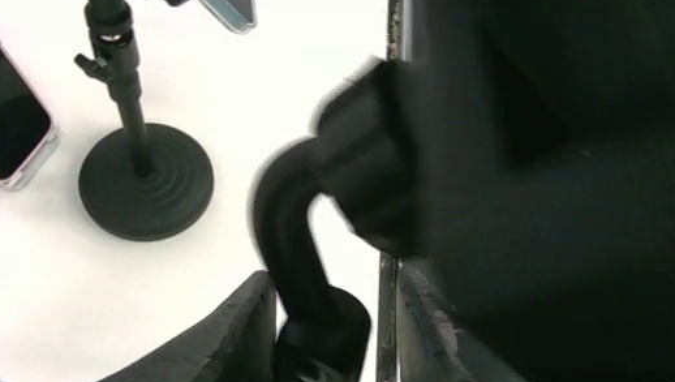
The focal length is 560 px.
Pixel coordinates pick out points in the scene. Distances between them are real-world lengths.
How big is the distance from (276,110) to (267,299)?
0.45 meters

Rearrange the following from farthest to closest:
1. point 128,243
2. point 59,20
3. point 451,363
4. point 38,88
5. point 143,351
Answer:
1. point 59,20
2. point 38,88
3. point 128,243
4. point 143,351
5. point 451,363

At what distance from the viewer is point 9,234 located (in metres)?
0.45

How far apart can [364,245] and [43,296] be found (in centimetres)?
26.4

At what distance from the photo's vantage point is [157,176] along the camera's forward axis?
48.3 centimetres

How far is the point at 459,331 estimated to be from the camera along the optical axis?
3.88 inches

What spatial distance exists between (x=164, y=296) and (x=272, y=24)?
12.39 inches

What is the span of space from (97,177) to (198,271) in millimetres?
119

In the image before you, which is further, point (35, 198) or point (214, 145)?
point (214, 145)

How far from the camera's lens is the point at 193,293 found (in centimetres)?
45.6

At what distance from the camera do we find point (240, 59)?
57.9cm

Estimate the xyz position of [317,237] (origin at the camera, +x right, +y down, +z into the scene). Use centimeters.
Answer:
(-1.8, 4.2, 50.1)

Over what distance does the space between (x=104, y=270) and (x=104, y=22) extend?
0.21 metres

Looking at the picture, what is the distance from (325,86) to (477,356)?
0.51 m

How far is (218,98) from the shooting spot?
55.1 cm

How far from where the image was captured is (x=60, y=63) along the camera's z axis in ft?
1.77

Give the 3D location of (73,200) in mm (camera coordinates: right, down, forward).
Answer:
(-224, 8, 477)

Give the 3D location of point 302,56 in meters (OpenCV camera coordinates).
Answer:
(-0.036, -0.140, 0.595)

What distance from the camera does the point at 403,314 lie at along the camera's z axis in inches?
4.88

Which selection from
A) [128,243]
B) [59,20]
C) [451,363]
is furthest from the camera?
[59,20]

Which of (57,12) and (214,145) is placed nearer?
(214,145)

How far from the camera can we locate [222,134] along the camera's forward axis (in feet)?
1.75

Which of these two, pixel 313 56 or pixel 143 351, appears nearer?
pixel 143 351
